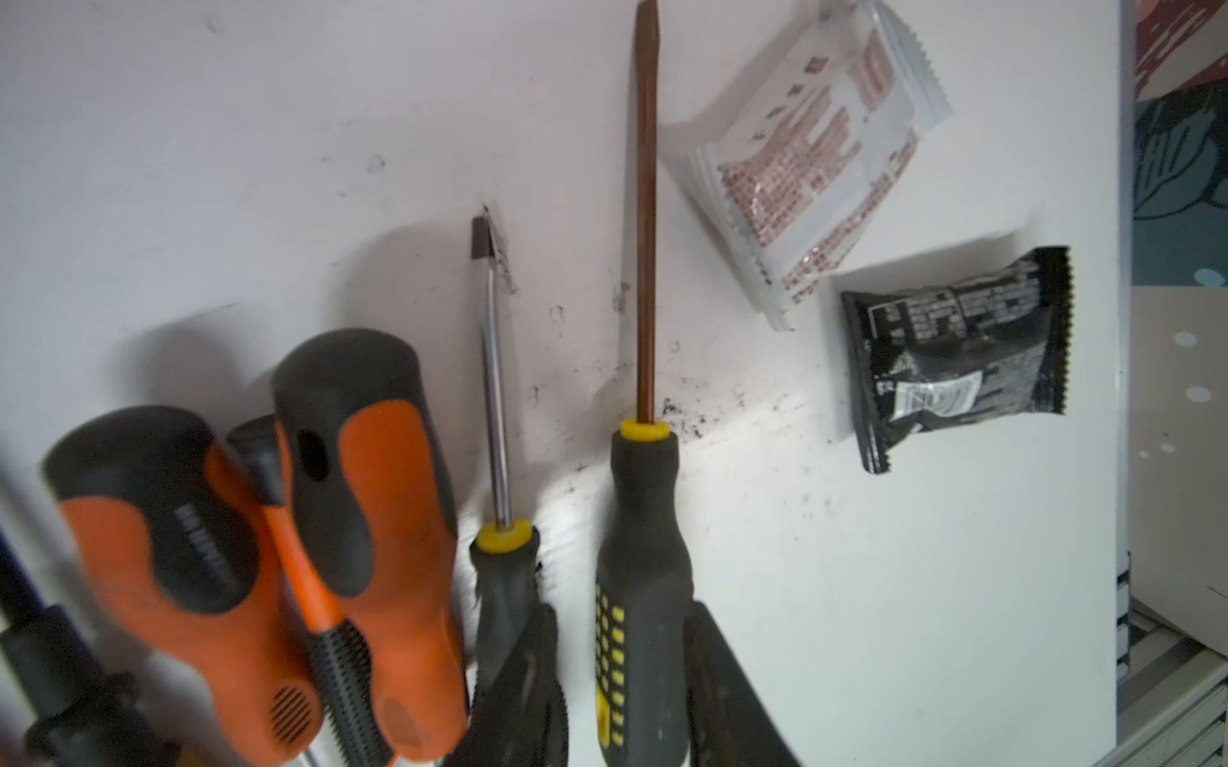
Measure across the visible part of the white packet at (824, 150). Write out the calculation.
True size ≈ 7.0 cm
Edges: (729, 247), (923, 51)
Size in the image = √((923 − 729)² + (247 − 51)²) = 276 px
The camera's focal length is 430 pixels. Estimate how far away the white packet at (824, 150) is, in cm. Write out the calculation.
Distance = focal length × true size ÷ size in the image = 430 × 7.0 ÷ 276 = 10.9 cm
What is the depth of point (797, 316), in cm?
13.3
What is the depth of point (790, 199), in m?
0.10
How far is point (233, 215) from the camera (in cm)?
9.1
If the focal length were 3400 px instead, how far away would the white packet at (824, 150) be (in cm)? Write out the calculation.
Distance = focal length × true size ÷ size in the image = 3400 × 7.0 ÷ 276 = 86.2 cm
